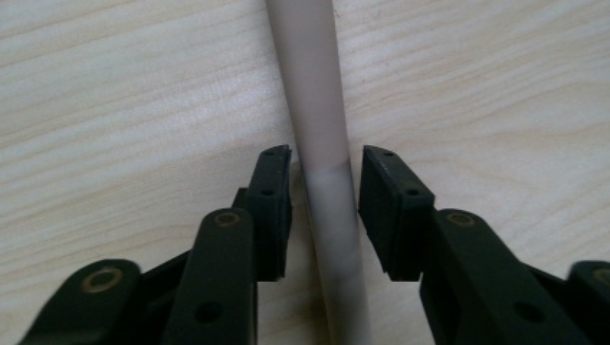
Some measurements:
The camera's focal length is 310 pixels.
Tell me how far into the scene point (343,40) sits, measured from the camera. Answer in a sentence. Point (343,40) has a depth from the camera of 4.7 inches.
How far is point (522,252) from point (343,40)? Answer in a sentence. Point (343,40) lies at a distance from point (522,252) of about 4.1 inches.
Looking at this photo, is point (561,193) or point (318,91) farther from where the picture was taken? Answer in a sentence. Seen from the camera, of point (561,193) and point (318,91) the further one is point (561,193).
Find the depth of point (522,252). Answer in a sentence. Along the camera's viewing axis, point (522,252) is 4.5 inches out.
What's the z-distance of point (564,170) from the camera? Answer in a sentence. In this image, the depth of point (564,170) is roughly 4.6 inches.
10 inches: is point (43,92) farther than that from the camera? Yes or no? No.
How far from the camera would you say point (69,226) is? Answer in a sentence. Point (69,226) has a depth from the camera of 4.5 inches.
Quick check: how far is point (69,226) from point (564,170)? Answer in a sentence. The distance separating point (69,226) and point (564,170) is roughly 7.3 inches.
